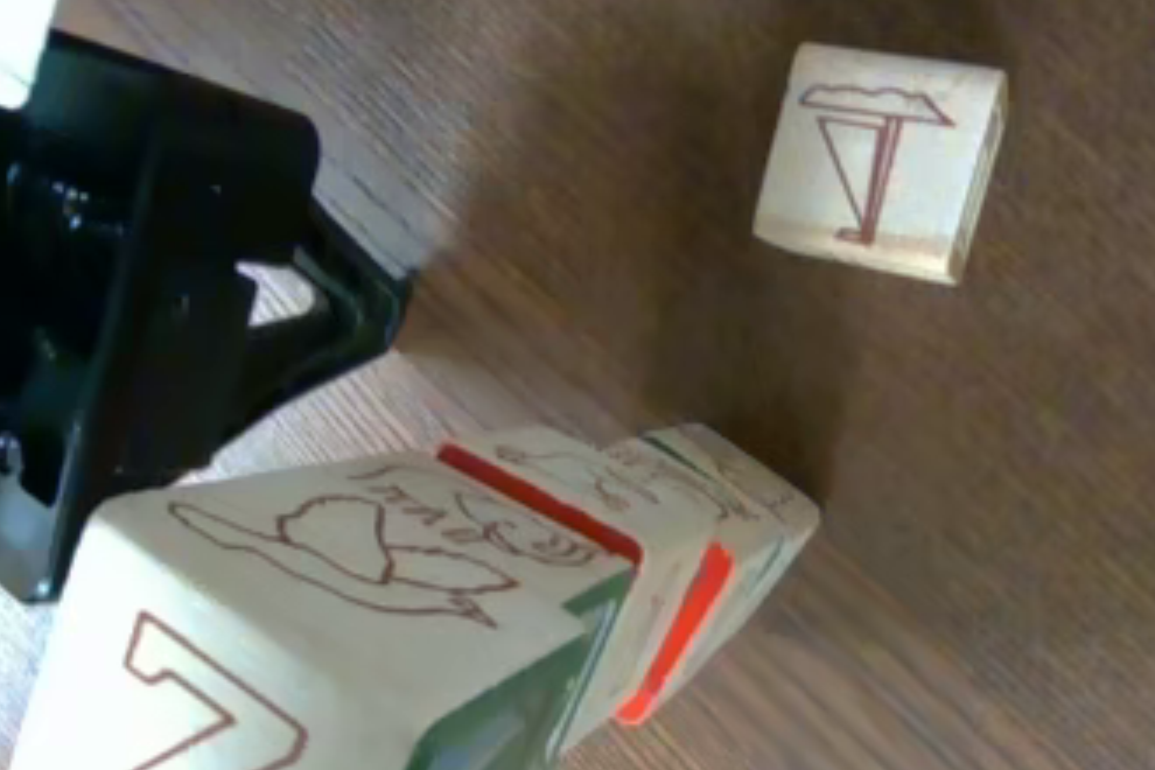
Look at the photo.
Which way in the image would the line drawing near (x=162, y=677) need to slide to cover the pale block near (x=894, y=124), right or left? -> right
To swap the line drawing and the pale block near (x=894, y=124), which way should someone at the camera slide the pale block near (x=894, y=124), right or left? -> left
